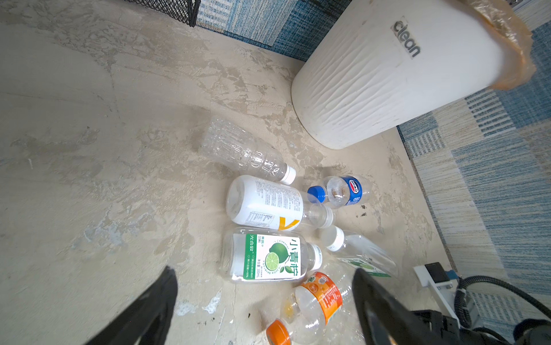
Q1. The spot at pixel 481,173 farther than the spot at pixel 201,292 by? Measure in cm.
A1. 35 cm

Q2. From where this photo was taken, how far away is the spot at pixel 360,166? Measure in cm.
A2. 51 cm

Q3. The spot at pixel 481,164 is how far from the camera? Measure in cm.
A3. 60 cm

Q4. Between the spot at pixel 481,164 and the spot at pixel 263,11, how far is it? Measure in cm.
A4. 76 cm

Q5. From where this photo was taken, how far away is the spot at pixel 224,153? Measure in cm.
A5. 27 cm

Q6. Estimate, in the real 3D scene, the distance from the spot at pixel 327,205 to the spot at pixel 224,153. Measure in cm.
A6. 21 cm

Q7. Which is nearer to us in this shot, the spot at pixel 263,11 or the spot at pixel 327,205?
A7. The spot at pixel 327,205

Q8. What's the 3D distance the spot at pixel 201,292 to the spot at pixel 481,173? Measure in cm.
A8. 84 cm

